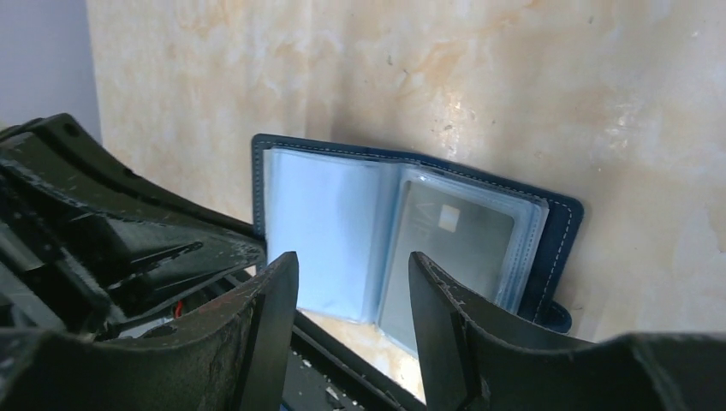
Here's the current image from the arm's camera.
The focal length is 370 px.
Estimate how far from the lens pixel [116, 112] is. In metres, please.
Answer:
Roughly 0.476 m.
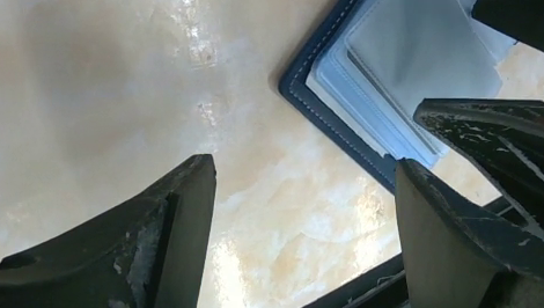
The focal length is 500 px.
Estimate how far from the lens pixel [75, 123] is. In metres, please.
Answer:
Roughly 0.154 m.
